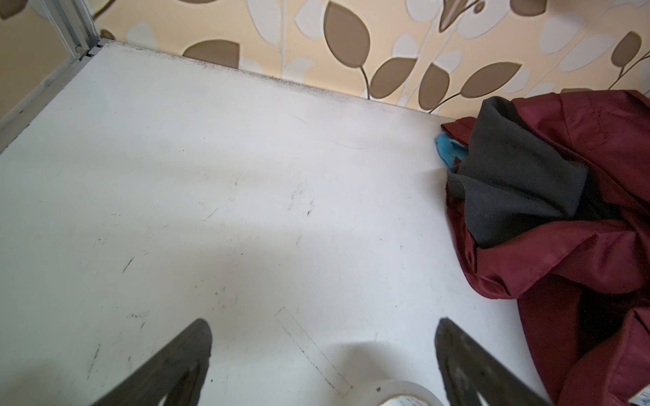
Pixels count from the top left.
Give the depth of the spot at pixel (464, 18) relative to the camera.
40 centimeters

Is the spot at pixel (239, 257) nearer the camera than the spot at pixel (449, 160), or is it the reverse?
The spot at pixel (239, 257)

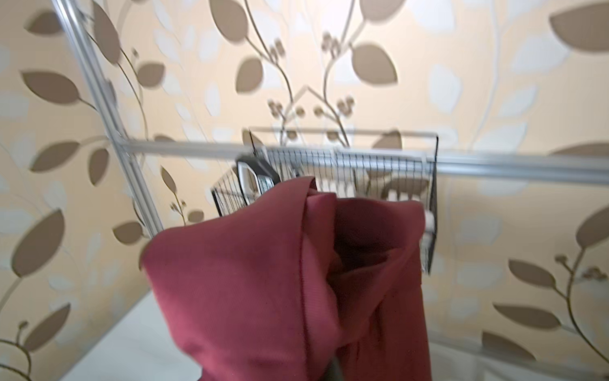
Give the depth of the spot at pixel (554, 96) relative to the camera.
38 centimeters

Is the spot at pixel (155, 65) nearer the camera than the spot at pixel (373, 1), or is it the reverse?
The spot at pixel (373, 1)

